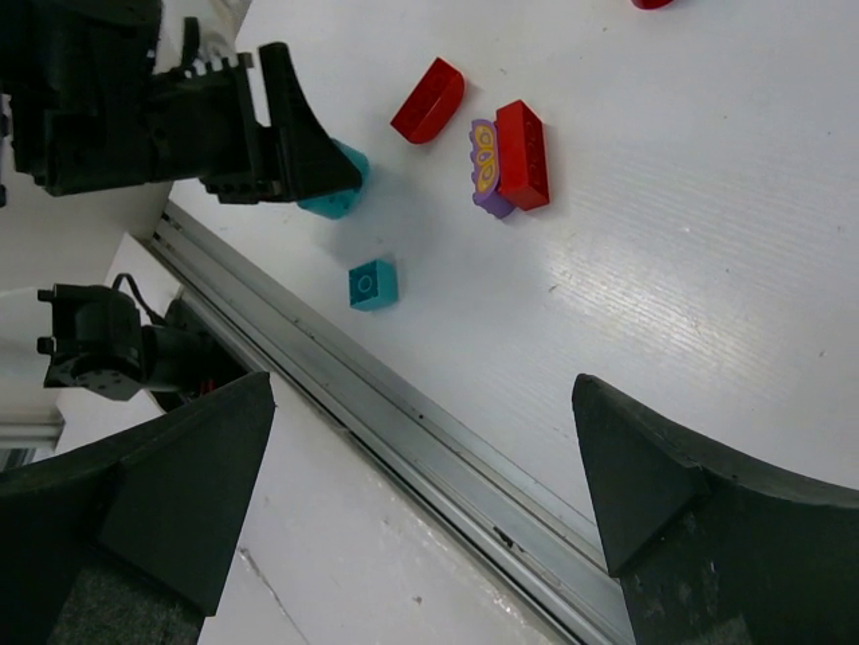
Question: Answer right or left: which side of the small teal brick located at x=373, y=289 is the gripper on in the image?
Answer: Right

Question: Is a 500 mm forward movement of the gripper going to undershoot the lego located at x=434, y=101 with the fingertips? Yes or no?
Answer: No

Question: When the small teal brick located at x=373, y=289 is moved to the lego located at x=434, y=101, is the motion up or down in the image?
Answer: Up

